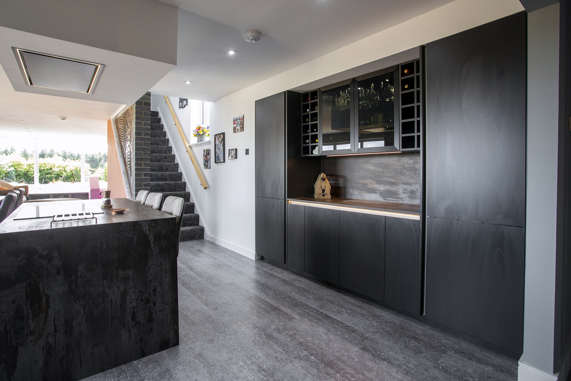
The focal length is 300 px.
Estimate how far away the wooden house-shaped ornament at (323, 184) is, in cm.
364.5
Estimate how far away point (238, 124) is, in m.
4.54
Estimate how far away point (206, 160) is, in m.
5.47
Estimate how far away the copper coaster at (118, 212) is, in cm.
223.4
